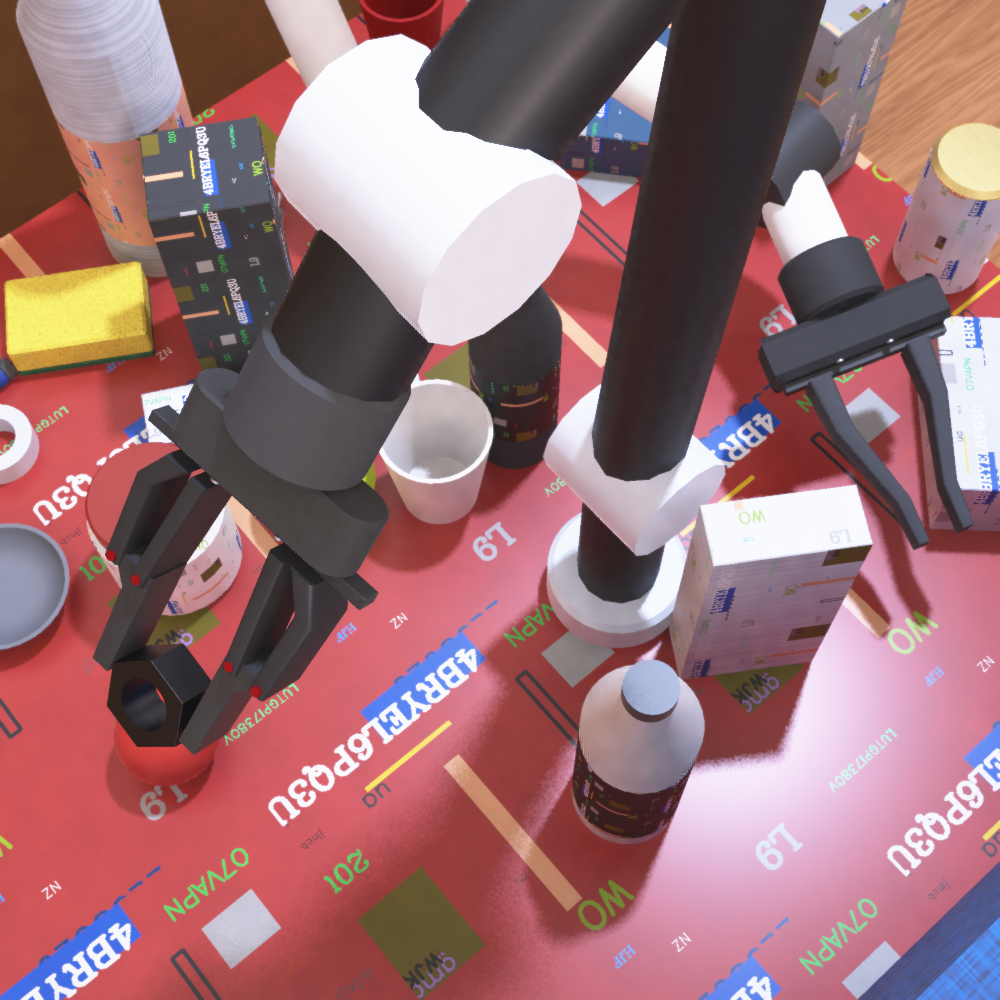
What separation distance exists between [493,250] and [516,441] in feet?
1.771

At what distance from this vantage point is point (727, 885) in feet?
3.049

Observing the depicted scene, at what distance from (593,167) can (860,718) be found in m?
0.471

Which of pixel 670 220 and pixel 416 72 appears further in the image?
pixel 670 220

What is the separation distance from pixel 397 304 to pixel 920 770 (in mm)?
607

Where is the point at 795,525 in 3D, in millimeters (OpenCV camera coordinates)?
(163, 14, 829)

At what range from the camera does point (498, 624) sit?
1.007m

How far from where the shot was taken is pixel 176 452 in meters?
0.584

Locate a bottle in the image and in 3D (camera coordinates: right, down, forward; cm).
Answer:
(520, 380), at (1.3, -7.5, 94.8)

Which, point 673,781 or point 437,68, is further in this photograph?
point 673,781

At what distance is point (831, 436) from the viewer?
966mm

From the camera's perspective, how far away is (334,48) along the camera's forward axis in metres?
1.011

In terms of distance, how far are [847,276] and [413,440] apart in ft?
1.010

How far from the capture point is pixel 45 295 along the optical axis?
1.086 metres

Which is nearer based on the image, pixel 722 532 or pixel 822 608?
pixel 722 532

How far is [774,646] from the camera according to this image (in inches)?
37.57

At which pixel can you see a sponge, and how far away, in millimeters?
[78,318], 1077 millimeters

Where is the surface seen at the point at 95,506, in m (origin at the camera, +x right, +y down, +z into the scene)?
(-0.253, 0.004, 0.940)

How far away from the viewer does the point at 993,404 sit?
39.62 inches
